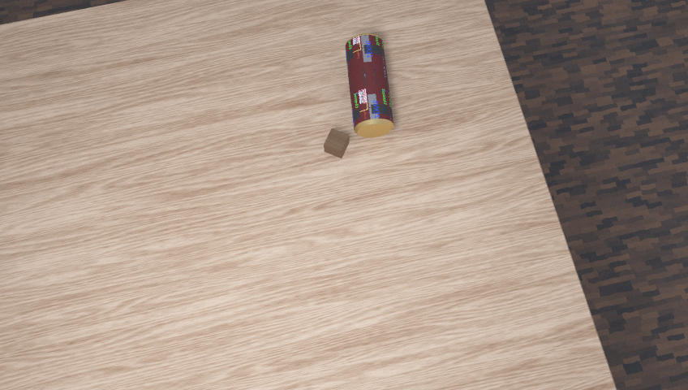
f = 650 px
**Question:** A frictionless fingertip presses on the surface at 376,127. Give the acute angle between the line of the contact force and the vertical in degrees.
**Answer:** 89

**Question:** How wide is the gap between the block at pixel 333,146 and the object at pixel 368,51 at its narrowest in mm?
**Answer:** 10

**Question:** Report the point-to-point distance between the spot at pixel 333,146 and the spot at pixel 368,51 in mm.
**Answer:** 137

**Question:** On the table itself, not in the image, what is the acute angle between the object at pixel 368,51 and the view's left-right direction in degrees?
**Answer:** 85

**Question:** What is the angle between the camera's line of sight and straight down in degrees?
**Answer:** 18

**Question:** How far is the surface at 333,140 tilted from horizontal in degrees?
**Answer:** 0

